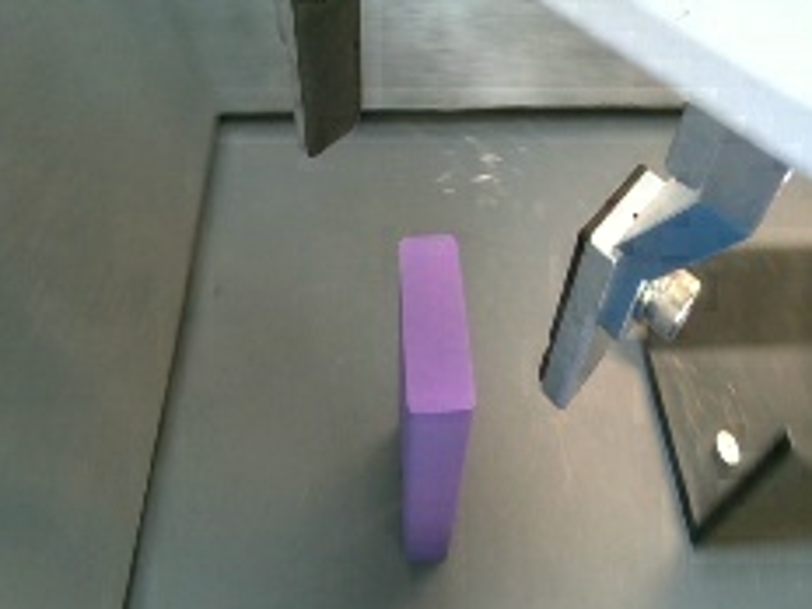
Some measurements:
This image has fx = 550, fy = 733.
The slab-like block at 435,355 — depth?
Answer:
171 millimeters
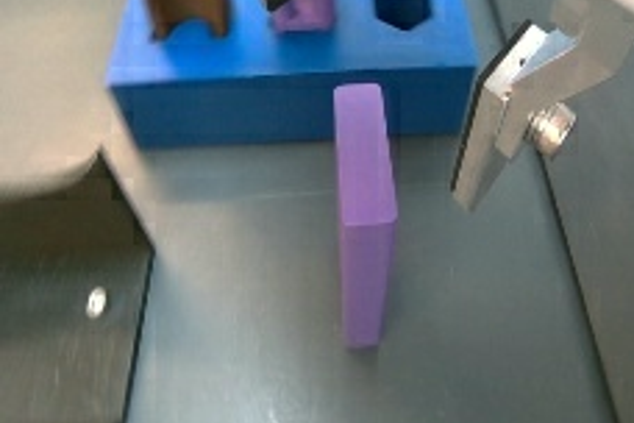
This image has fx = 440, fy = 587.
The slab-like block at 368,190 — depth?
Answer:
164 millimeters
